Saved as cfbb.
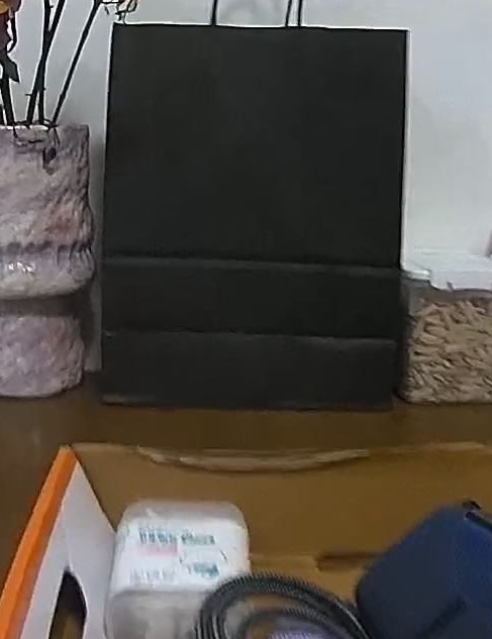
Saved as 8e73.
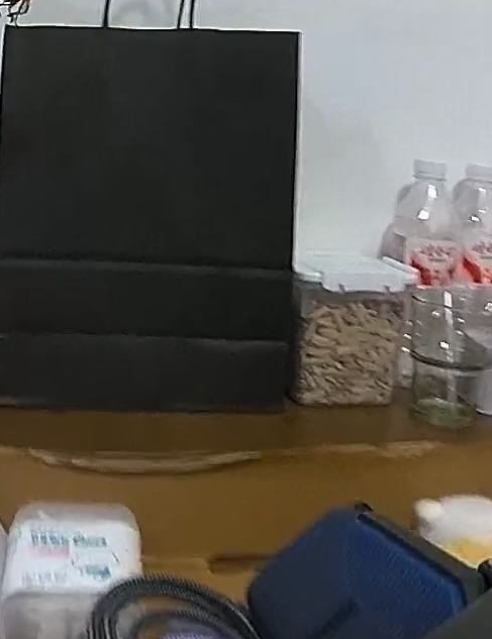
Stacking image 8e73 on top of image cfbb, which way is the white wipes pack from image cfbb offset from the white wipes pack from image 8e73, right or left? right
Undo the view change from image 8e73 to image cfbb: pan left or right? right
